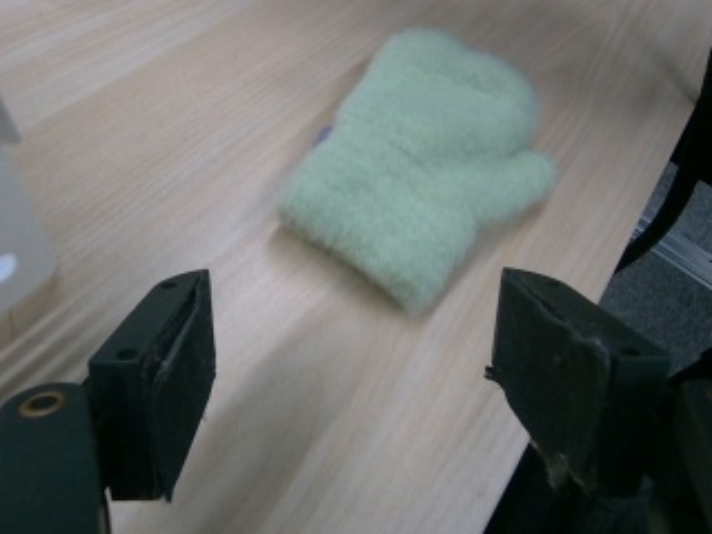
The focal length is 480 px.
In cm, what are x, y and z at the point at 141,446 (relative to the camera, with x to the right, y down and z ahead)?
(-3.0, 2.5, 6.4)

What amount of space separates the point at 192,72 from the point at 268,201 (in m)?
0.07

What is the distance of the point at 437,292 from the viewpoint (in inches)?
5.98

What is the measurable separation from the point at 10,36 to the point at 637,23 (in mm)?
310

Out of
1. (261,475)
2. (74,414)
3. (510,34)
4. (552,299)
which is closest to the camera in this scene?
(74,414)

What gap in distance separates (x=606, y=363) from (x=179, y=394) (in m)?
0.06

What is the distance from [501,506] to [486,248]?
0.279 feet

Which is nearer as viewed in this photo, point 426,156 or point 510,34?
point 426,156

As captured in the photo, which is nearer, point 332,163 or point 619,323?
point 619,323

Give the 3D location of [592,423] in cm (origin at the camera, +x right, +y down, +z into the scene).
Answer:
(3.3, 2.2, 7.1)

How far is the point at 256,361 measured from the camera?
0.14 meters

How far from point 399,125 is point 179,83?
0.291 ft

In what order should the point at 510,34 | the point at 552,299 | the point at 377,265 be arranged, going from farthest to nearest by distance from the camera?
1. the point at 510,34
2. the point at 377,265
3. the point at 552,299

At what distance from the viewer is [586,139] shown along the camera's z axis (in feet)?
0.73

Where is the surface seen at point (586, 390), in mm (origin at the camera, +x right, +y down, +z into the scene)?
(33, 18, 72)

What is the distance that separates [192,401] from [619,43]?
0.28 meters

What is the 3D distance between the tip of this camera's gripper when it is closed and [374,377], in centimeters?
4.2

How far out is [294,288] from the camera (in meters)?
0.15

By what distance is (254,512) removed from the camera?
0.12m

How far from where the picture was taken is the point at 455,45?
18.6cm

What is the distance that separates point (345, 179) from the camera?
0.15 metres

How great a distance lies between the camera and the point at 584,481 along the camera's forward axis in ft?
0.24

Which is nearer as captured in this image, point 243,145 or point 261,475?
point 261,475

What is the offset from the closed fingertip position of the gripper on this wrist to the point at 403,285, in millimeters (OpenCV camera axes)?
(13, -1, 34)

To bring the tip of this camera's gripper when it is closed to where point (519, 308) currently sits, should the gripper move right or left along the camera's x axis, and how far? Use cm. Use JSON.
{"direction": "right", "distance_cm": 2.9}

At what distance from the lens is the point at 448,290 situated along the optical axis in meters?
0.17

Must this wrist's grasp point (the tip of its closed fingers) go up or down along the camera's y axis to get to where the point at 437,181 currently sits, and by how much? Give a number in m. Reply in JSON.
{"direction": "up", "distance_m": 0.034}
